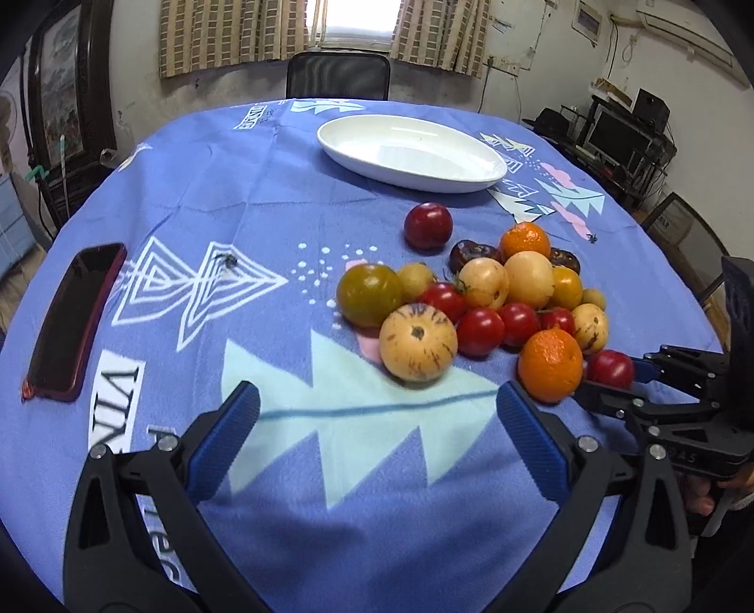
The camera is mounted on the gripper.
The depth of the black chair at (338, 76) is 36 inches.
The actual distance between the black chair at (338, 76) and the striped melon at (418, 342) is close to 49 inches.
